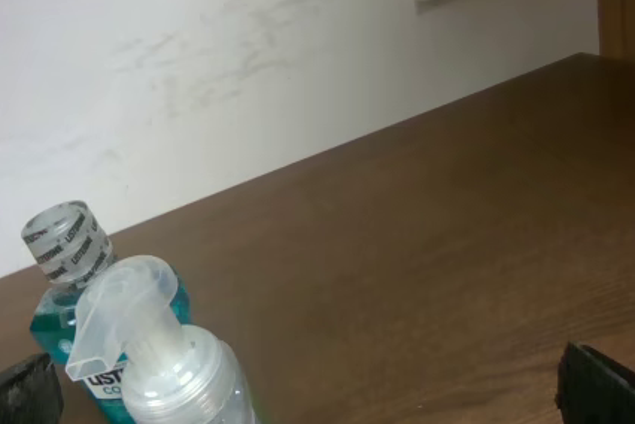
Q1. depth of the bottle seen at 64,238
Answer in centimeters. Roughly is fine.
A1. 21

Q2. Does the bottle seen at 64,238 appear on the left or right relative to the tool tip?
A2. left

